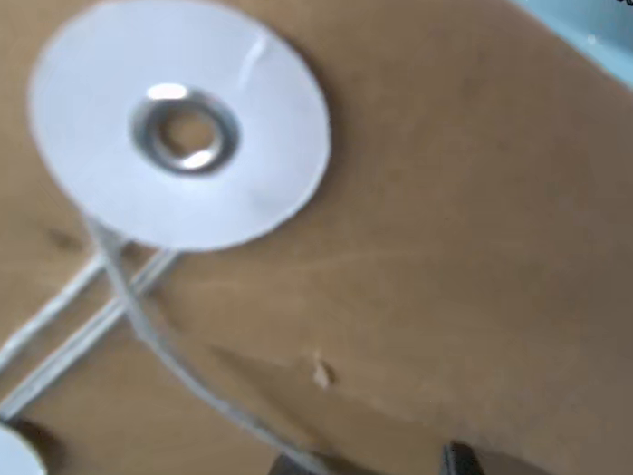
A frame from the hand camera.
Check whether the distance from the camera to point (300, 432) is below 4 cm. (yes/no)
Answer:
No.
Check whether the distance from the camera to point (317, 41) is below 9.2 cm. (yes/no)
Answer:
Yes.
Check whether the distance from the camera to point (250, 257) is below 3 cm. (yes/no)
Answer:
No.
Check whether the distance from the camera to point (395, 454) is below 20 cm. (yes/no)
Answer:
Yes.
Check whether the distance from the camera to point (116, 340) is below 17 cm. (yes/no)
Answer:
Yes.
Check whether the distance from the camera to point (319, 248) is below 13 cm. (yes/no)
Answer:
Yes.
